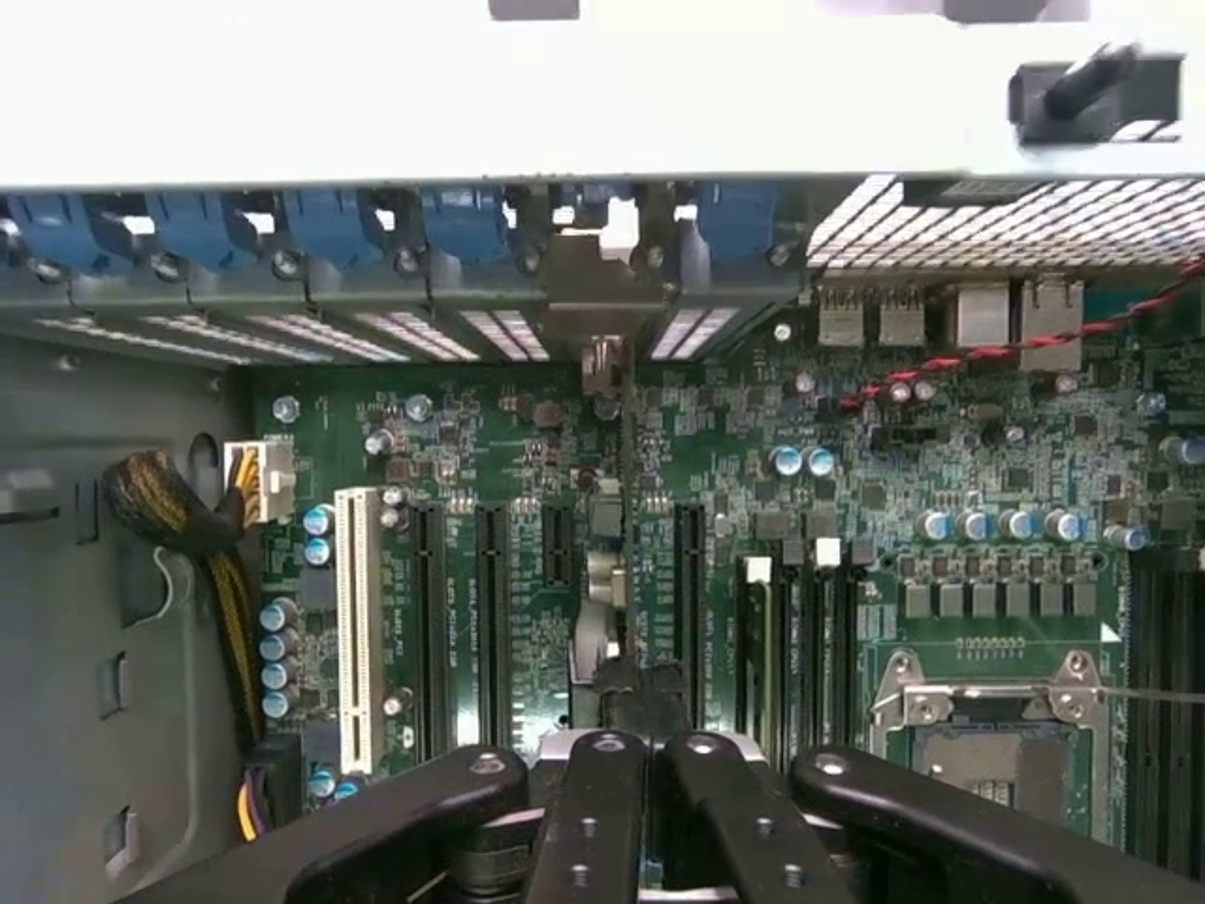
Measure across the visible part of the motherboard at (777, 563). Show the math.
Physical size: about 27.7 cm
Endpoints: (264, 539), (1140, 580)
Size in pixels = sqrt((1140 - 264)^2 + (580 - 539)^2) = 877 px
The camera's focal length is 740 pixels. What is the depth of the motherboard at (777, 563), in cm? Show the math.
Distance from the camera = focal length * physical size / size in pixels = 740 * 27.7 / 877 = 23.4 cm
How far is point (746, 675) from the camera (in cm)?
23.1
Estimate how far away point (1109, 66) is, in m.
0.075
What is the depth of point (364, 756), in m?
0.224
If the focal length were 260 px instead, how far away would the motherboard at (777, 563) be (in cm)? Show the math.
Distance from the camera = focal length * physical size / size in pixels = 260 * 27.7 / 877 = 8.2 cm
